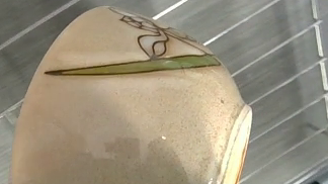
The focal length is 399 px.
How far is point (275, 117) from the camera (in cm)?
32.3
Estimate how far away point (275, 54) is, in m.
0.289
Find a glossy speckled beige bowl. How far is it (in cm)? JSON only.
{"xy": [125, 162], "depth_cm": 12.2}
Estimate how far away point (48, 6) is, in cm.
22.1
